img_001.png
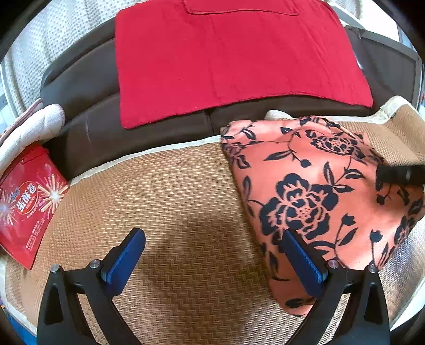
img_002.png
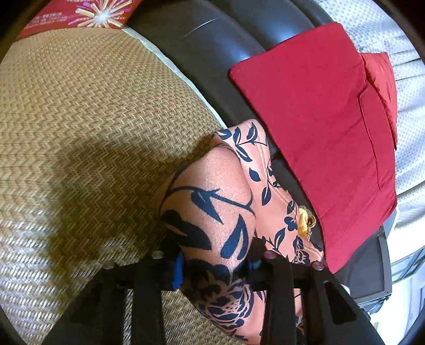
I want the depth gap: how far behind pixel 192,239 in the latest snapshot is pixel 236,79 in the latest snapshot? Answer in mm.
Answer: 185
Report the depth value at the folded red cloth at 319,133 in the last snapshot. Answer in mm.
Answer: 299
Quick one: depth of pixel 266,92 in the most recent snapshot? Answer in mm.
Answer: 272
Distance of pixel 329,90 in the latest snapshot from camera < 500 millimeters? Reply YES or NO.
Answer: YES.
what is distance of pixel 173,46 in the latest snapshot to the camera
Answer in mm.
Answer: 235
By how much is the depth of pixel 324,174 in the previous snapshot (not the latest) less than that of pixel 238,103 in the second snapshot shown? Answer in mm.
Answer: 155
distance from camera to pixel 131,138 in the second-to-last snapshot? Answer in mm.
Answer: 356
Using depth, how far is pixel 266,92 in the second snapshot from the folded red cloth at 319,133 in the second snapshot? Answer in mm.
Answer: 151
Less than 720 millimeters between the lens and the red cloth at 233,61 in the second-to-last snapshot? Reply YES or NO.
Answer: YES.
